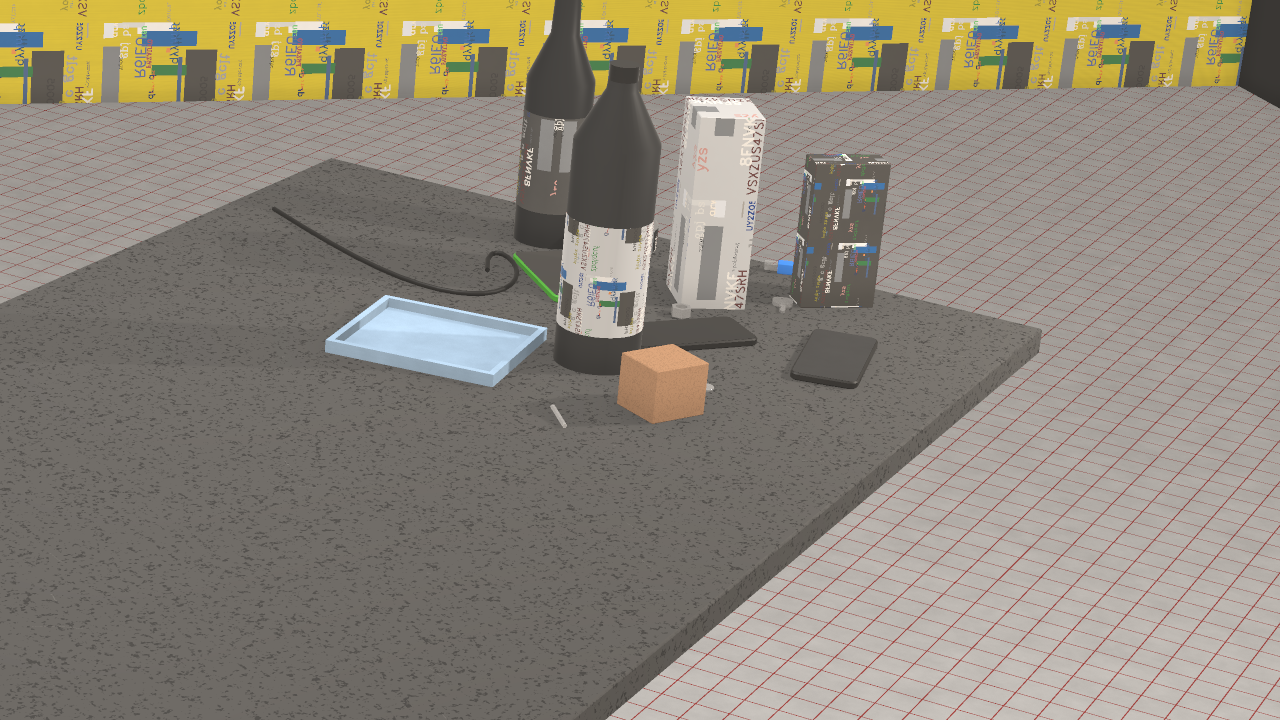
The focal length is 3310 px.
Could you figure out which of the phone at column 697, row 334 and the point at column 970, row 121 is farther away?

The point at column 970, row 121

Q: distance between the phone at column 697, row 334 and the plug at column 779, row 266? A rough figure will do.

Approx. 0.3m

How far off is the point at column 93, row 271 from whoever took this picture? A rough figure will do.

Approx. 3.5m

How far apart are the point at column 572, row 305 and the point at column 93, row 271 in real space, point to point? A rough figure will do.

Approx. 0.5m

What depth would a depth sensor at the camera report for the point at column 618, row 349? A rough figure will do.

Approx. 3.3m

